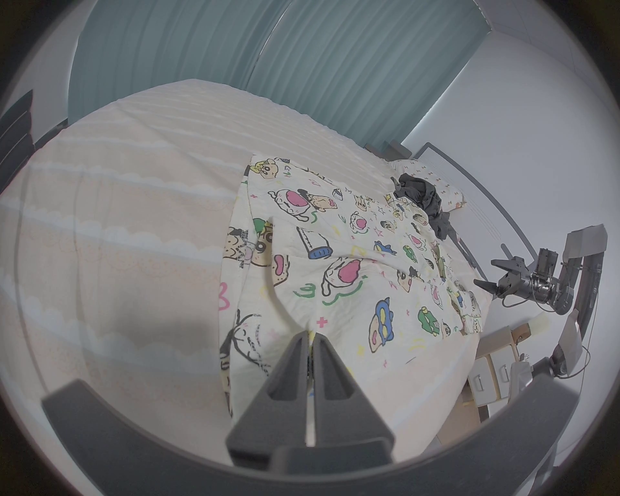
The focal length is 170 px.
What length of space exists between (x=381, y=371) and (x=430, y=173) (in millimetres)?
1720

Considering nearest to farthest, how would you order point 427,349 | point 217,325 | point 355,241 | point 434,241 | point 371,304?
1. point 217,325
2. point 371,304
3. point 427,349
4. point 355,241
5. point 434,241

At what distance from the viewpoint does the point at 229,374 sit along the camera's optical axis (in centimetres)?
7.5

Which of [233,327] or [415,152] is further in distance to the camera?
[415,152]

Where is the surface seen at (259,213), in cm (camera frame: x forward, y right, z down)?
(16.8, -5.1, -3.6)

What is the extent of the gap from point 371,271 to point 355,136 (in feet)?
5.793

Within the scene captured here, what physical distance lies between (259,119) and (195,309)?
1.827 feet

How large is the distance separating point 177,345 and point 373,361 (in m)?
0.134

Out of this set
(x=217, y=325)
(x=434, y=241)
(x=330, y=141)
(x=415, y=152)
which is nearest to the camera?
(x=217, y=325)

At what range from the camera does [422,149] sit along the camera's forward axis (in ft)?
4.504

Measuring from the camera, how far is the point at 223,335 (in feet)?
0.295

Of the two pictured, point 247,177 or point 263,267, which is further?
point 247,177

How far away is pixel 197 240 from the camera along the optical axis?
0.398 feet

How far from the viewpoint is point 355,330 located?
0.109m

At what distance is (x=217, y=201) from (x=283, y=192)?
0.254 feet

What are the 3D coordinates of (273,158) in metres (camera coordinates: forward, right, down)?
(0.252, -0.058, -0.146)

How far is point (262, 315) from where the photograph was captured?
0.107m

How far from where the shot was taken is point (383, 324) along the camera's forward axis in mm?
124

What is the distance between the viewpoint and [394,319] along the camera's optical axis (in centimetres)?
13.5

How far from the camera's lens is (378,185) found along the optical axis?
0.551m

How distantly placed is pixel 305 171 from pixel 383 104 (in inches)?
66.04

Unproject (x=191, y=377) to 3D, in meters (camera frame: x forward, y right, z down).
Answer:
(0.066, -0.066, 0.072)

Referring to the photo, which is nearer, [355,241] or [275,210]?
[275,210]
